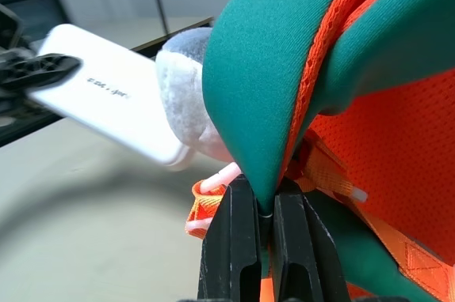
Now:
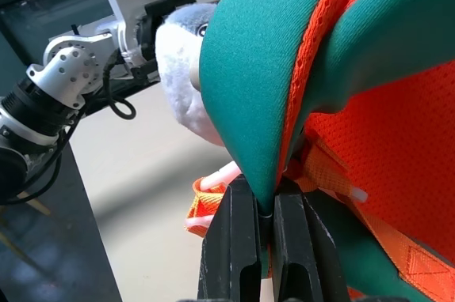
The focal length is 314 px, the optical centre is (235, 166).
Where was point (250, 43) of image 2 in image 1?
moved
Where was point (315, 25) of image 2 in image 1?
moved
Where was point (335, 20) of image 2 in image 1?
moved
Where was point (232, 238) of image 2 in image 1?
on the gripper
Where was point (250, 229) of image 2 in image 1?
on the gripper
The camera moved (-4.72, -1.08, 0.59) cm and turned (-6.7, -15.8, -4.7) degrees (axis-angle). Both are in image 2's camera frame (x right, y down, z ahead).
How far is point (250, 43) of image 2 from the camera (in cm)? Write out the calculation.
In image 1: it moved, so can't triangulate
Estimated depth ≈ 9.1 cm
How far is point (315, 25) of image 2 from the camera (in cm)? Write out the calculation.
In image 1: it moved, so can't triangulate
Estimated depth ≈ 8.3 cm
